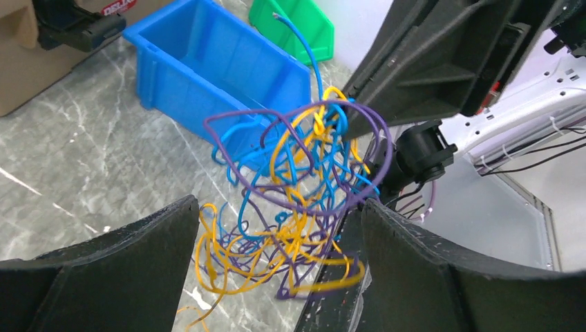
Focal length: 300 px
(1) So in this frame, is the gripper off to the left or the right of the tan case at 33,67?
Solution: Right
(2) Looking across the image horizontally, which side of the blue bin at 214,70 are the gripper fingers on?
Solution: Right
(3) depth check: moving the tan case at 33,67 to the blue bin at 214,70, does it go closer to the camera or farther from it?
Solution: Farther
